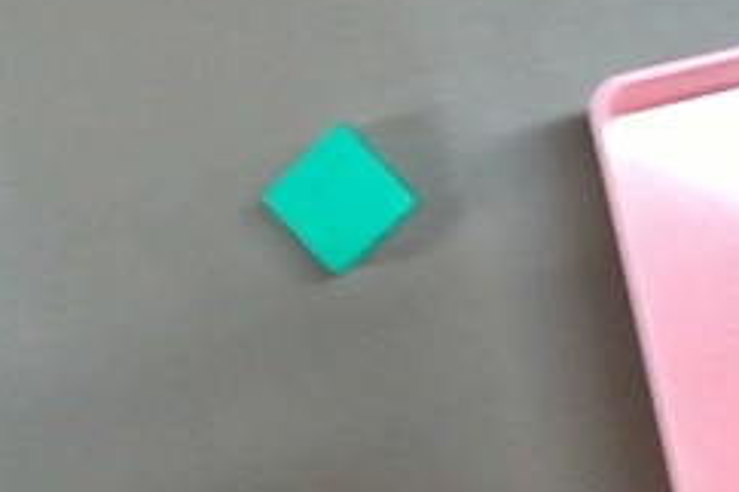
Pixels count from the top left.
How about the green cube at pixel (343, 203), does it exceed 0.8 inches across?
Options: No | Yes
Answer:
Yes
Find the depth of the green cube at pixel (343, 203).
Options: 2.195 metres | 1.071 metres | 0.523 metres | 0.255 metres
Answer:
0.523 metres
